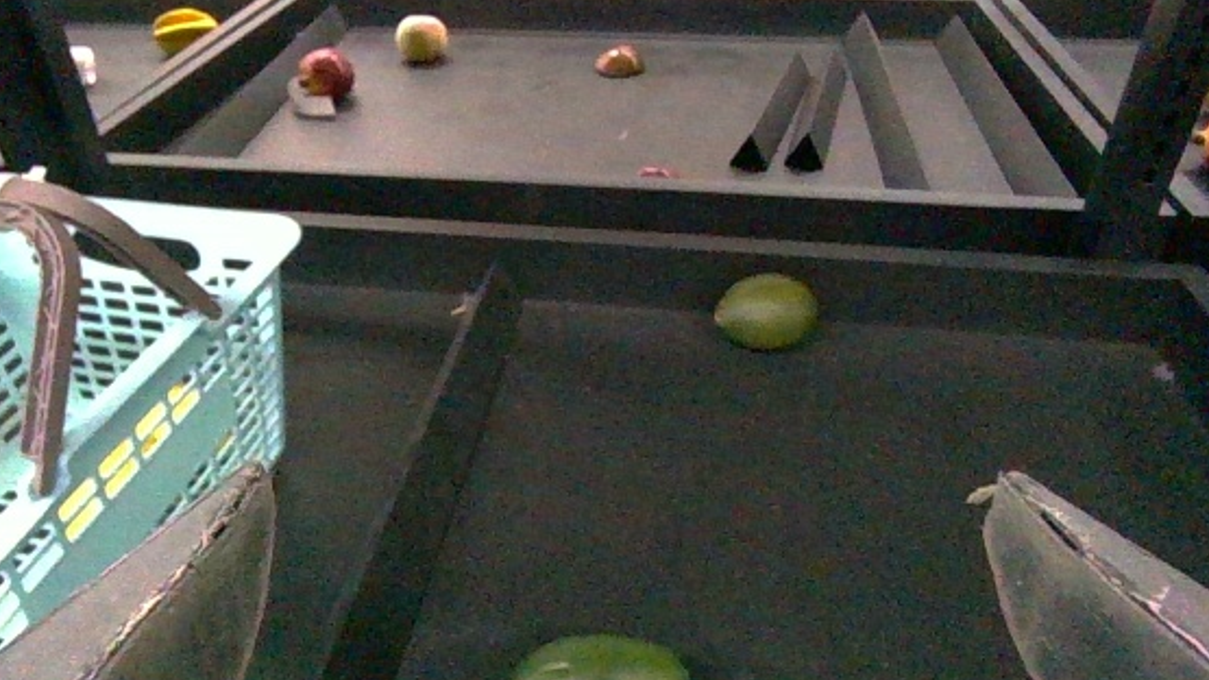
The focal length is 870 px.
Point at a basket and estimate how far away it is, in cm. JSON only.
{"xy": [62, 393], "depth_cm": 37.3}
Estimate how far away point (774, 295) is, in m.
0.775
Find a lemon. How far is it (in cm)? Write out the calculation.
Position in the image: (767, 310)
Endpoints: (715, 311), (817, 311)
Size in the image = 817 − 715 = 102 px
Actual size ≈ 9.1 cm
Depth = focal length × actual size ÷ size in the image = 870 × 9.1 ÷ 102 = 77.6 cm
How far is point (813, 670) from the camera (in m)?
0.516
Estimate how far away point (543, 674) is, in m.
0.481
